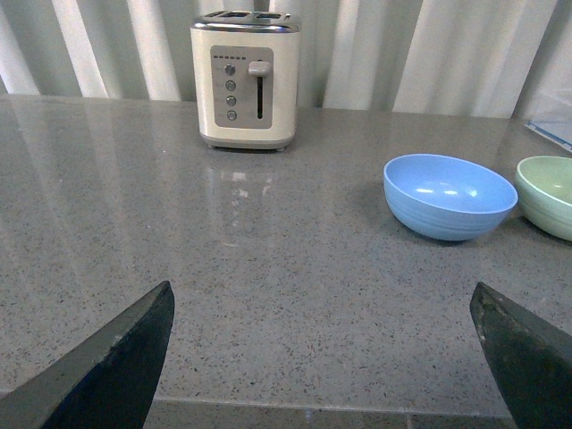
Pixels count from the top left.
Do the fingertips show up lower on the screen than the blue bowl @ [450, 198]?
yes
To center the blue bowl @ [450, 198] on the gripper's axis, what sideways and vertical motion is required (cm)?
right by 18.8 and down by 12.1
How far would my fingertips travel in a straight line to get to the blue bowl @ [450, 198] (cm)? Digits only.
37.6
